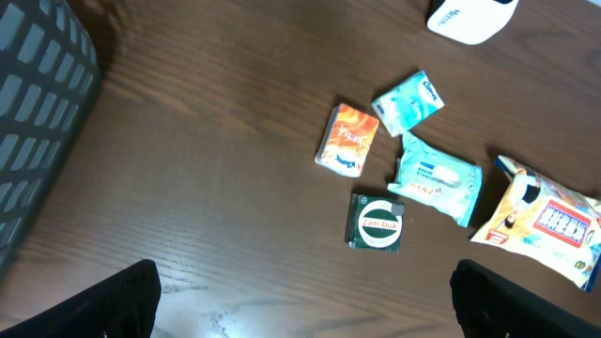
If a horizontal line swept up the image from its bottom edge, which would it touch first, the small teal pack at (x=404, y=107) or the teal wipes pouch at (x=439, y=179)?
The teal wipes pouch
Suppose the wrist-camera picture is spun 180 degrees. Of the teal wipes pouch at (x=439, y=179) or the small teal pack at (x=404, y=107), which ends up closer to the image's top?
The teal wipes pouch
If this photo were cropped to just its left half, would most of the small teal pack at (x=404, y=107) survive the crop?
No
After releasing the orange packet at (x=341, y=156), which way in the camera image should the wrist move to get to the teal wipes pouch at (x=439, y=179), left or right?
Right
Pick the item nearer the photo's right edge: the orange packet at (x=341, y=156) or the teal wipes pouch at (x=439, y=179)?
The teal wipes pouch
